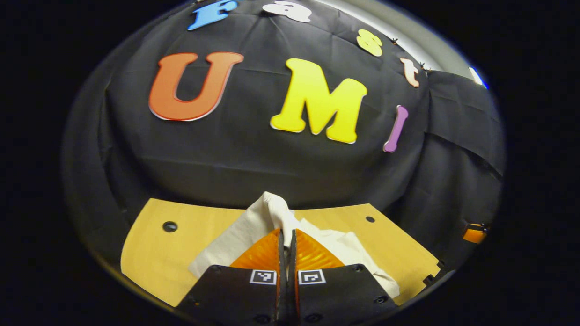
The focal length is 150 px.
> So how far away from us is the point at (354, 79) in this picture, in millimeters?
From the lens, the point at (354, 79) is about 448 mm away.
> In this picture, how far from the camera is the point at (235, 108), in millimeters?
The point at (235, 108) sits 387 mm from the camera.
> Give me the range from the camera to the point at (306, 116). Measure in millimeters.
Measured from the camera, the point at (306, 116) is 451 mm away.
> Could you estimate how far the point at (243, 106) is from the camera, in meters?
The range from the camera to the point at (243, 106) is 0.391 m.
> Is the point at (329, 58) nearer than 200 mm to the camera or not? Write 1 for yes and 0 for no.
0
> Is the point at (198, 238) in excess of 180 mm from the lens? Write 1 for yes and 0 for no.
1
